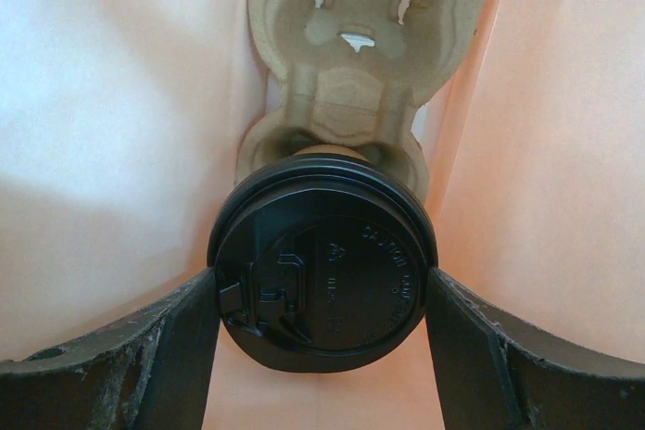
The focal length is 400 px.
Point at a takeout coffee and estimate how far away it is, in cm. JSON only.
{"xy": [322, 269], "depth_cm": 13.3}
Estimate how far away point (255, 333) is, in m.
0.140
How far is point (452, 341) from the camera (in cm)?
11.5
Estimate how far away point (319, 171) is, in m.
0.129
